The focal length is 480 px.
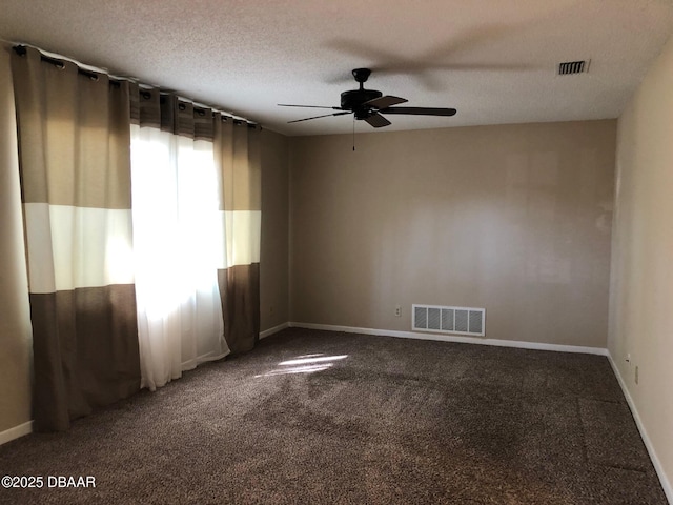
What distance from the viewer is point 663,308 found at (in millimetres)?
2703

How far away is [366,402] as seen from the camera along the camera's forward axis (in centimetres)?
369

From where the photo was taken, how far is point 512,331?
17.7 feet

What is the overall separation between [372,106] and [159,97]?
187 centimetres

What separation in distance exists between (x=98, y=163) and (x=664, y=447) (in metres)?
4.00

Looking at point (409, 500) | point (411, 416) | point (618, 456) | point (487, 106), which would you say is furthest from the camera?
point (487, 106)

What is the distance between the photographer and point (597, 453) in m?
2.90

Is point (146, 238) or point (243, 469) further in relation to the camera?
point (146, 238)

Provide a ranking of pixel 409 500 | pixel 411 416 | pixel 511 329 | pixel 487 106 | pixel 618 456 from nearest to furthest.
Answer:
pixel 409 500, pixel 618 456, pixel 411 416, pixel 487 106, pixel 511 329

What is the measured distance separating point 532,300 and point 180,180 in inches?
154

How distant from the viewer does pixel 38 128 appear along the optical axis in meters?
3.04

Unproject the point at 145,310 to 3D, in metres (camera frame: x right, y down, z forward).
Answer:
(-1.56, 0.48, 3.90)

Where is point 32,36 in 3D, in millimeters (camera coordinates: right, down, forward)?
(-1817, -1290, 2844)

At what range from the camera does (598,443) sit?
3.03 metres

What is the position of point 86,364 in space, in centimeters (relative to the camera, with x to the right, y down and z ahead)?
(-179, 80, 341)

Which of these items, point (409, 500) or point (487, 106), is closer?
point (409, 500)

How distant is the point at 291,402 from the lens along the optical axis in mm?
3688

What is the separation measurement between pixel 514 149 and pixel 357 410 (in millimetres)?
3431

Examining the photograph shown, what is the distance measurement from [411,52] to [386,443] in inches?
98.2

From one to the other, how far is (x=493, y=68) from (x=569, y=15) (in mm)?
908

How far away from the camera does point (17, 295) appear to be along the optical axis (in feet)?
10.0

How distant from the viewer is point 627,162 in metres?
4.14

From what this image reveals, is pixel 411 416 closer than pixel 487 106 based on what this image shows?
Yes
